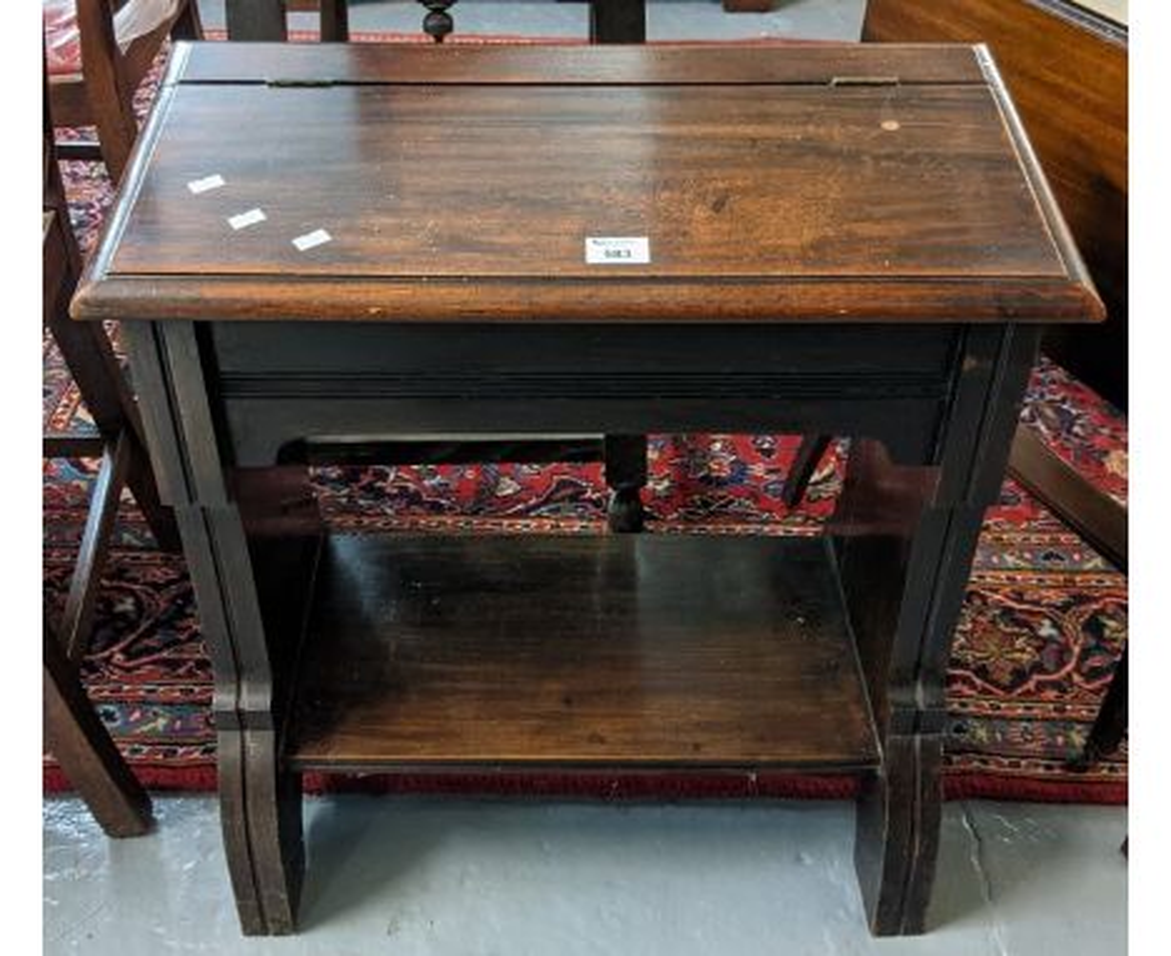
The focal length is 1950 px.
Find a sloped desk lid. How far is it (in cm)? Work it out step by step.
Position in the image: (586, 178)
Edge pixels: (121, 193), (1044, 186)
Span in pixels = sqrt((1044 - 121)**2 + (193 - 186)**2) = 923 px
True span ~ 61.4 cm
Distance from the camera = focal length * true span / span in pixels = 1950 * 61.4 / 923 = 129.7 cm
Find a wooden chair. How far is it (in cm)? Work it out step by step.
Position in the image: (118, 469)
Edge pixels: (43, 78), (103, 829)
Span in pixels = sqrt((103 - 43)**2 + (829 - 78)**2) = 753 px
True span ~ 61.3 cm
Distance from the camera = focal length * true span / span in pixels = 1950 * 61.3 / 753 = 158.7 cm
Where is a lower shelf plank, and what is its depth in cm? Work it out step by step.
Position in the image: (576, 656)
Edge pixels: (306, 651), (856, 661)
Span in pixels = sqrt((856 - 306)**2 + (661 - 651)**2) = 550 px
True span ~ 44.0 cm
Distance from the camera = focal length * true span / span in pixels = 1950 * 44.0 / 550 = 156.0 cm
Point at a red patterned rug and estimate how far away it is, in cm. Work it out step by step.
Position in the image: (689, 489)
Edge pixels: (51, 556), (1124, 609)
Span in pixels = sqrt((1124 - 51)**2 + (609 - 556)**2) = 1074 px
True span ~ 98.9 cm
Distance from the camera = focal length * true span / span in pixels = 1950 * 98.9 / 1074 = 179.6 cm
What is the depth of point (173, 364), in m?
1.259
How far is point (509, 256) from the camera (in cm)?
123.6
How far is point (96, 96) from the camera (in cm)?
178.7
